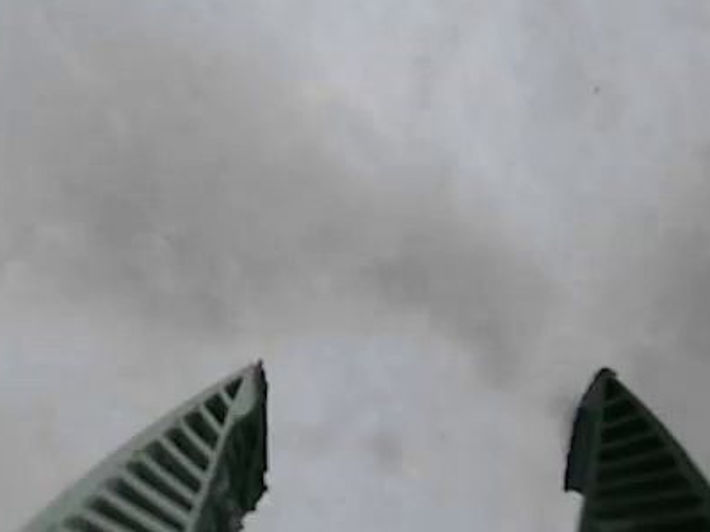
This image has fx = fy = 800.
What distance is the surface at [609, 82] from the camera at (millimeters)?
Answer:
Roughly 125 millimetres from the viewpoint.
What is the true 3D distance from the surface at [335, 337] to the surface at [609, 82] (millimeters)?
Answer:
I'd say 59 millimetres.
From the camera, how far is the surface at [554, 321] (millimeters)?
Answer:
134 millimetres or so.
